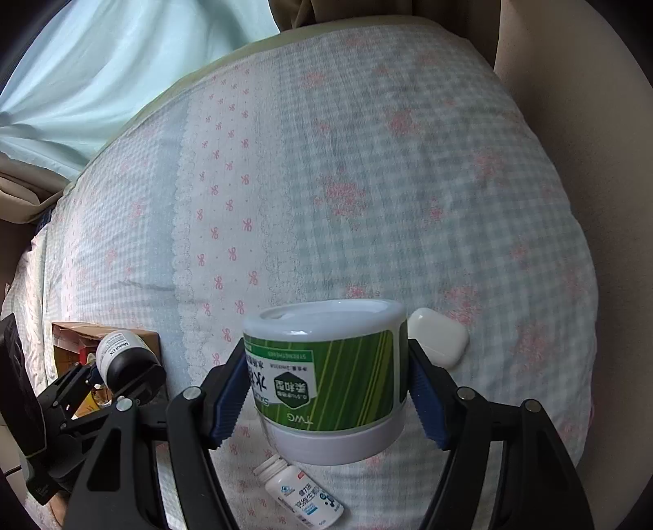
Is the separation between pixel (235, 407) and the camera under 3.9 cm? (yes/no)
No.

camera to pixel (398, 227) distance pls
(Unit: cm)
22.9 cm.

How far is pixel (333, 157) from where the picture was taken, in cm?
25.2 cm.

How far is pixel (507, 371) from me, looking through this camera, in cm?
18.4 cm.

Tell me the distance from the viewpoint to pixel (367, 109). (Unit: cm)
25.0 cm.

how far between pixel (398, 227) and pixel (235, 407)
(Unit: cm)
20.5 cm.

